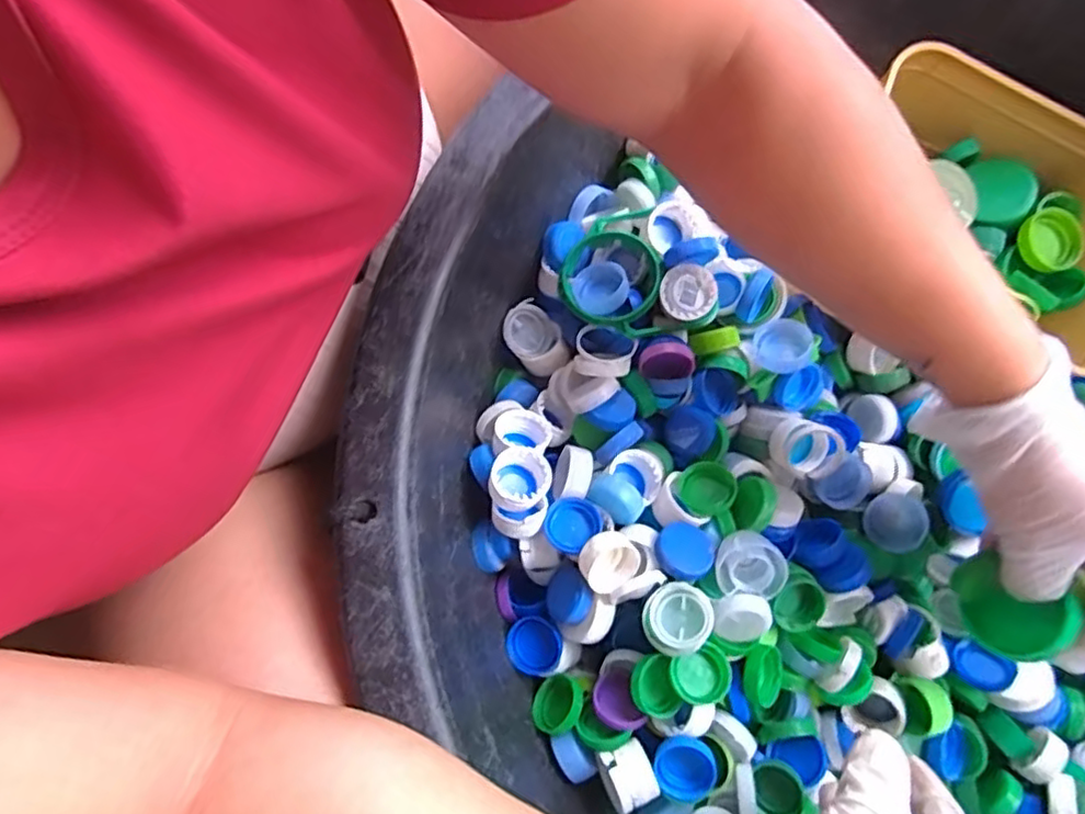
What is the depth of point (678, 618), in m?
0.342
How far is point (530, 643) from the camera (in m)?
0.373
